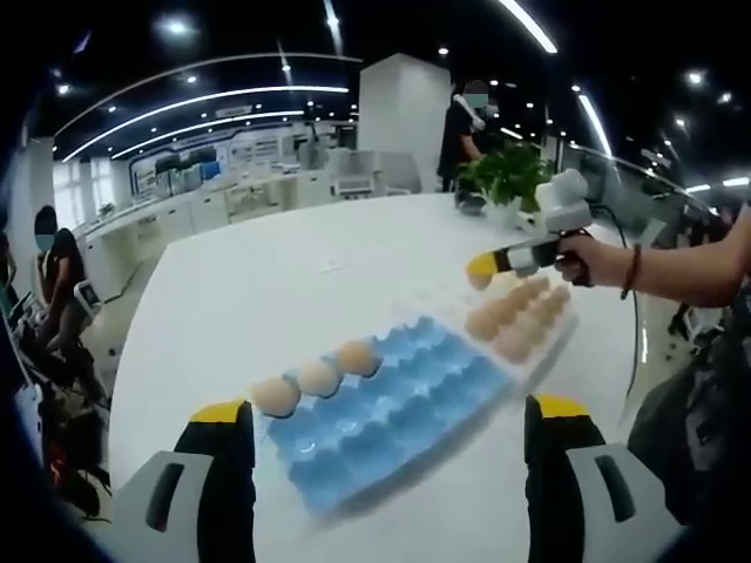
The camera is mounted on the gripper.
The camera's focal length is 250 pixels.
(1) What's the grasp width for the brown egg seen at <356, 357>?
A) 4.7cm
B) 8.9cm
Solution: A
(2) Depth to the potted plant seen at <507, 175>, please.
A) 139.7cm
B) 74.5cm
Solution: B
